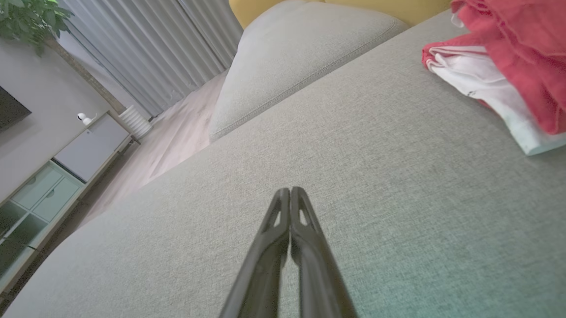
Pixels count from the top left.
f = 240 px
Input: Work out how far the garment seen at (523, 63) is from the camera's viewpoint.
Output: Depth: 12.7 centimetres.
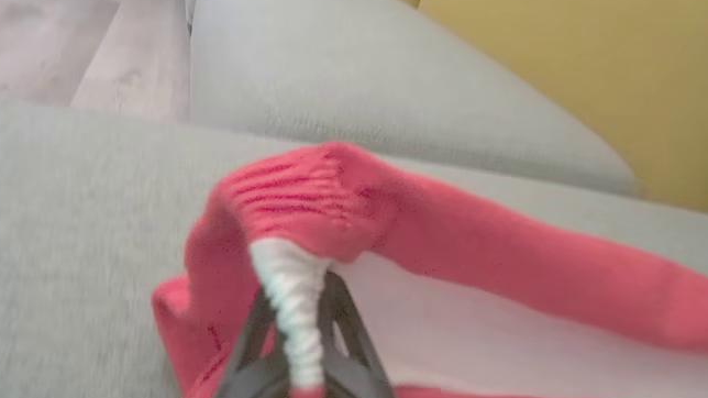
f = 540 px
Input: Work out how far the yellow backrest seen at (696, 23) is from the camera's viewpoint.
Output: Depth: 78.2 centimetres.
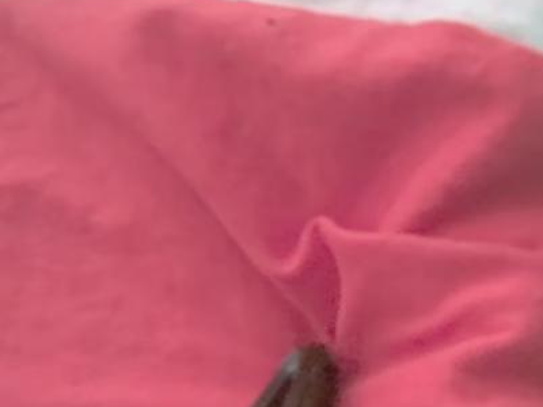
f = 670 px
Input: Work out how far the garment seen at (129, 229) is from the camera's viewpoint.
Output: Depth: 12.1 centimetres.
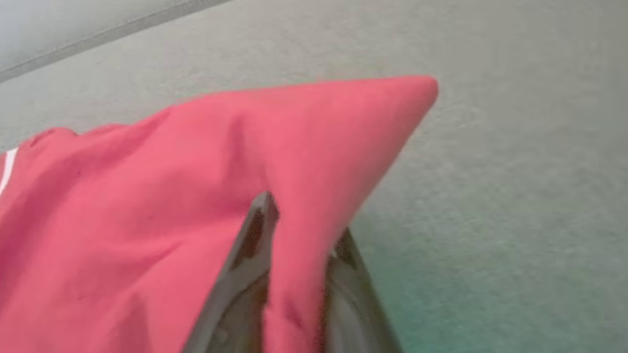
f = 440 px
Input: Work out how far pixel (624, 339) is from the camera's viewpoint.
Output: Depth: 13.6 centimetres.
